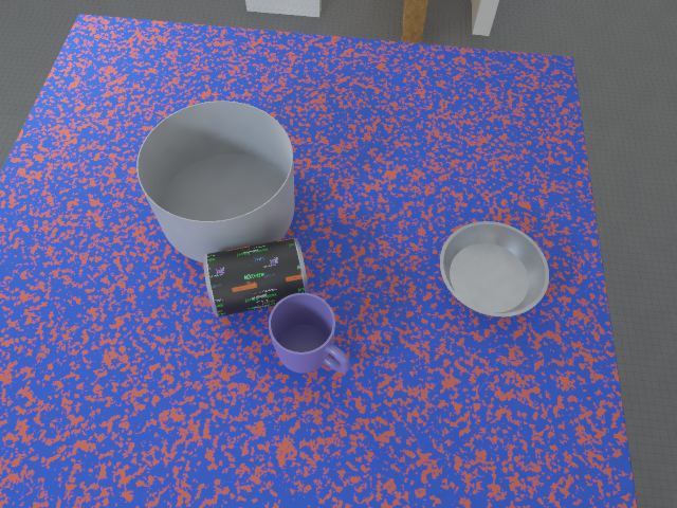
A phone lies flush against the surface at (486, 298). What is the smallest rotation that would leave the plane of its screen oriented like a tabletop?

About 0 deg

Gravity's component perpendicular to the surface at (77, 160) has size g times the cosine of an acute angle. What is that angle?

About 0 deg

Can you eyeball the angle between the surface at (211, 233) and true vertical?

About 1 deg

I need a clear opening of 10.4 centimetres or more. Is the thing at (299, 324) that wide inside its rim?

No

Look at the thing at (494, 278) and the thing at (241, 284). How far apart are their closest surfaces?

About 15.9 centimetres

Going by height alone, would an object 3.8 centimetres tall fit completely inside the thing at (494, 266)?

No

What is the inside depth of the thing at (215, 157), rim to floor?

About 9.7 centimetres

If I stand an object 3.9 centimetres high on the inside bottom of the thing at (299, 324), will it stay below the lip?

Yes

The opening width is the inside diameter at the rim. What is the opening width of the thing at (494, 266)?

About 12.2 centimetres

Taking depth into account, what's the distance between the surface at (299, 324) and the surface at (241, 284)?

About 9.1 centimetres

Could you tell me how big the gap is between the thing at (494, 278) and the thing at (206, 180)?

About 19.5 centimetres

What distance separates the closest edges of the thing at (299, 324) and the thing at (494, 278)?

About 14.5 centimetres

